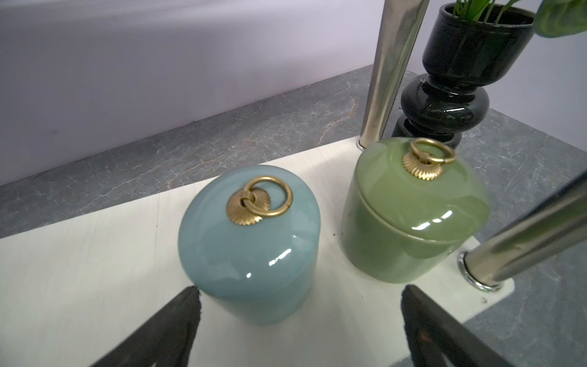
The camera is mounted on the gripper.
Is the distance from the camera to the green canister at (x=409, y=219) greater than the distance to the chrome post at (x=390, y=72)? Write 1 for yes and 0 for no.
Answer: 0
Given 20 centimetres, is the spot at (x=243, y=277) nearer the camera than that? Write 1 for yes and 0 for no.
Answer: 1
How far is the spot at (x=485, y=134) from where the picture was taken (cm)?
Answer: 37.7 centimetres, roughly.
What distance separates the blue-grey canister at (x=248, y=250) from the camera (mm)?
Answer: That's 92 millimetres.
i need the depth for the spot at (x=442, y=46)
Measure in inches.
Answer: 8.9 inches from the camera.
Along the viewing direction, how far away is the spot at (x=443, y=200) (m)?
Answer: Maybe 0.108 metres.
